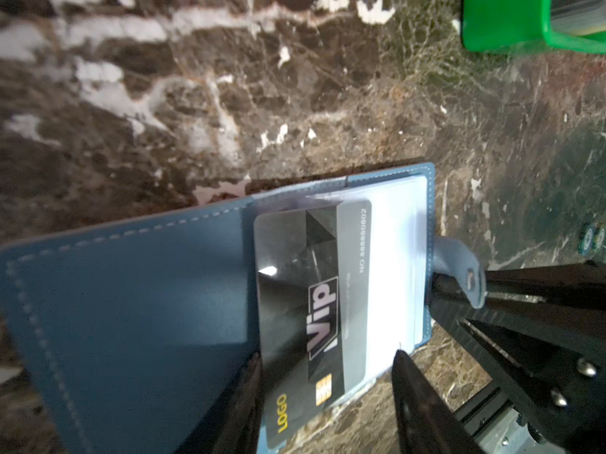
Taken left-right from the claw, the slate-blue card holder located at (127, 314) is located six centimetres to the left.
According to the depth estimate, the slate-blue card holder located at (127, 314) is seven centimetres from the camera.
